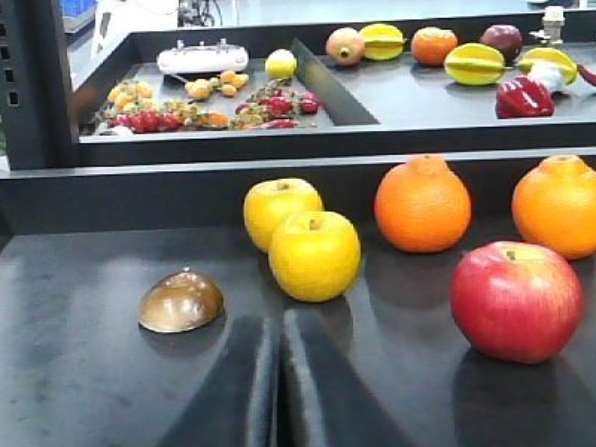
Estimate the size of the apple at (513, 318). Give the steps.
Actual span ≈ 9.0 cm
Opposite edges: (507, 360), (526, 244)
Span in the image = √((526 − 507)² + (360 − 244)²) = 118 px
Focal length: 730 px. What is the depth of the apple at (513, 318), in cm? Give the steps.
Depth = focal length × actual span ÷ span in the image = 730 × 9.0 ÷ 118 = 55.7 cm
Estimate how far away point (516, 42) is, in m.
1.44
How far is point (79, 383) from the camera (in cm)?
55.9
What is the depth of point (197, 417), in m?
0.09
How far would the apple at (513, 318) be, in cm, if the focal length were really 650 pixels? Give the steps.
Depth = focal length × actual span ÷ span in the image = 650 × 9.0 ÷ 118 = 49.6 cm
